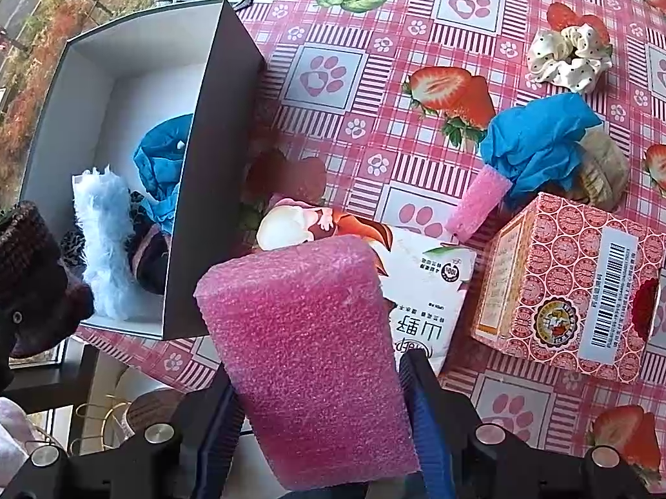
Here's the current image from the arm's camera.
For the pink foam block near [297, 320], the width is 4.4 cm.
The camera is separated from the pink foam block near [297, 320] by 9.8 cm.
